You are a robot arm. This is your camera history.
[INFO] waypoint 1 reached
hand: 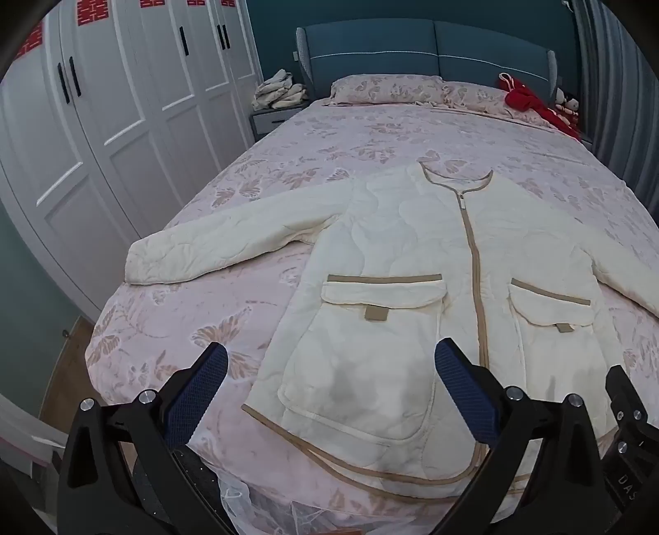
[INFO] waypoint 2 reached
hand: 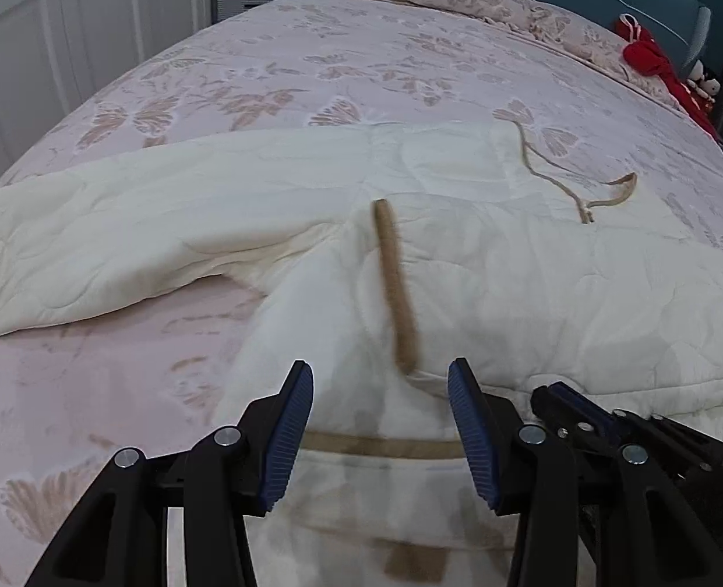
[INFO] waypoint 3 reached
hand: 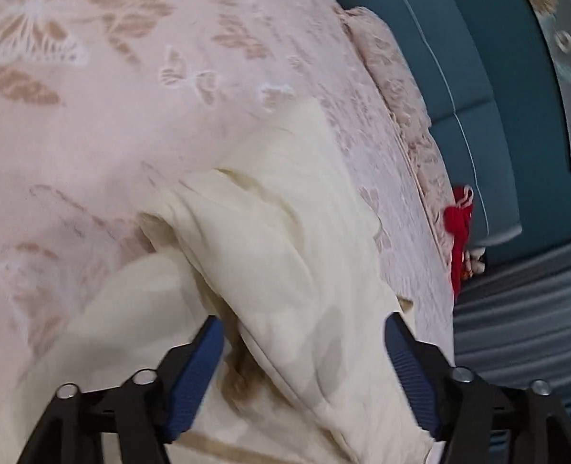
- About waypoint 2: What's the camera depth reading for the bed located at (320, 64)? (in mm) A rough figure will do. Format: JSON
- {"result_mm": 462}
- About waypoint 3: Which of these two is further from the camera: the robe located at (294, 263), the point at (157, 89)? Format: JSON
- {"result": "point at (157, 89)"}
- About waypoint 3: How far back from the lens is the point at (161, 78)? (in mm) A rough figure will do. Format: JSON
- {"result_mm": 180}
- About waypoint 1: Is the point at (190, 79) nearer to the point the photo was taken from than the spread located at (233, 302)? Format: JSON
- {"result": false}
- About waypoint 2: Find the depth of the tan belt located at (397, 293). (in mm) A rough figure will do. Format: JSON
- {"result_mm": 189}
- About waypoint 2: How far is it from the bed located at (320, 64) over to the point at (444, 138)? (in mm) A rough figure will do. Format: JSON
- {"result_mm": 299}
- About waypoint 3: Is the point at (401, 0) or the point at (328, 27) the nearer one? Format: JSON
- {"result": "point at (328, 27)"}
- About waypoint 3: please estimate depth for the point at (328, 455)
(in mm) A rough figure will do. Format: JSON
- {"result_mm": 178}
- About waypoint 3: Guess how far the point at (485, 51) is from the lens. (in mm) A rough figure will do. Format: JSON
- {"result_mm": 1136}
